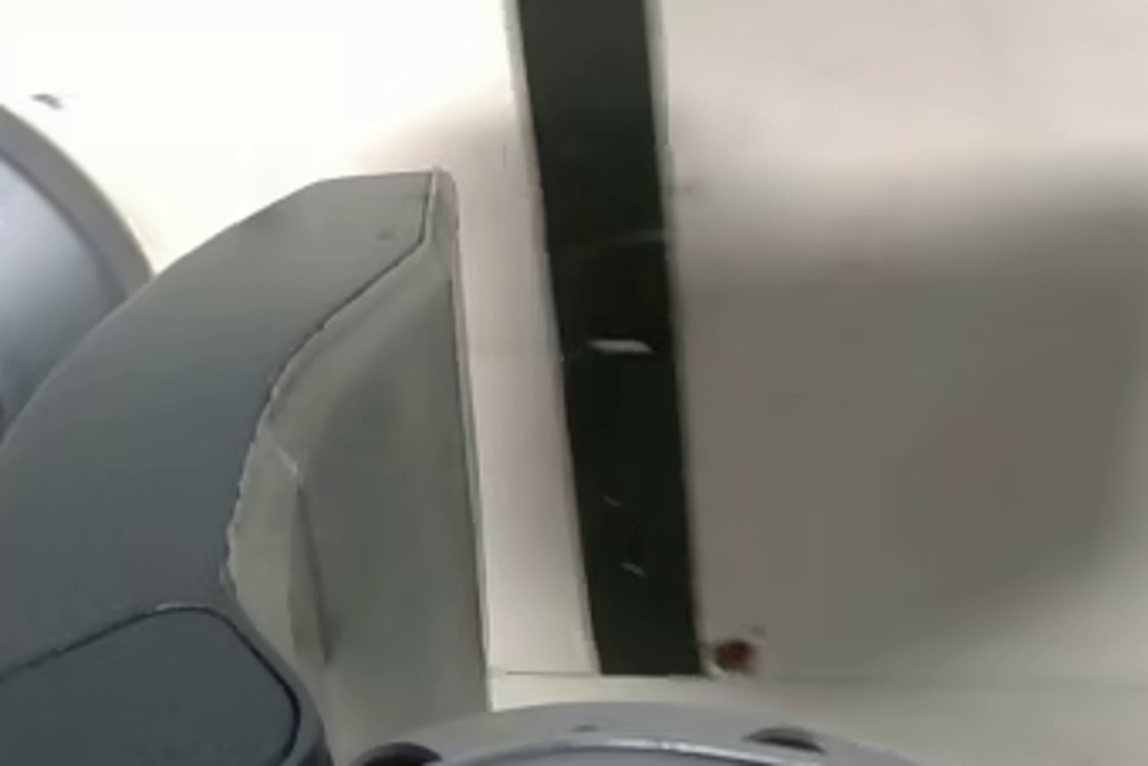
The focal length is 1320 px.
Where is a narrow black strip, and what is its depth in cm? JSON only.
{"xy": [602, 275], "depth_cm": 20.4}
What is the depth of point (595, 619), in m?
0.236
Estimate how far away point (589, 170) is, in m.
0.196
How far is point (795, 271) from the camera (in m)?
0.198
